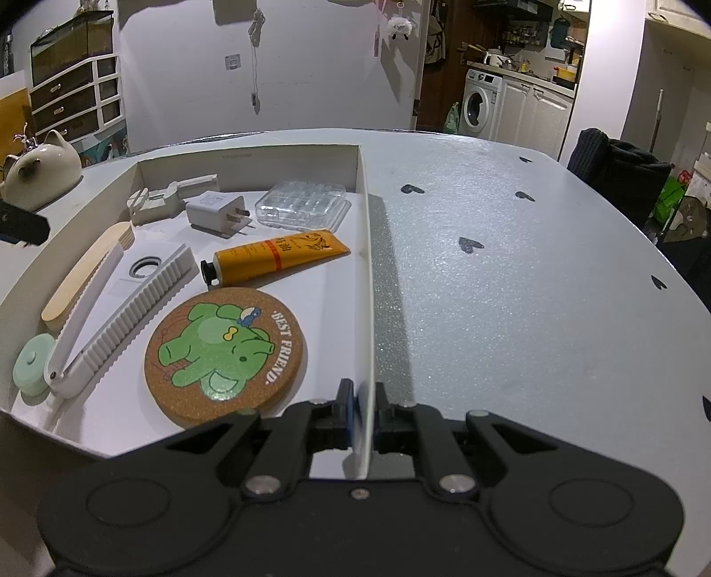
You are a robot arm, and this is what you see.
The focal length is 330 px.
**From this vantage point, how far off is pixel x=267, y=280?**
around 232 millimeters

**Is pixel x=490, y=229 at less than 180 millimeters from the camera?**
no

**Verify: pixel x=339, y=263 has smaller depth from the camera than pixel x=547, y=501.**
no

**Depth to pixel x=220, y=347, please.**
around 177 millimeters

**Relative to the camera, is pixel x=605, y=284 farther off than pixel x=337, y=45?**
no

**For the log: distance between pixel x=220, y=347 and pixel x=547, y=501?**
around 175 millimeters

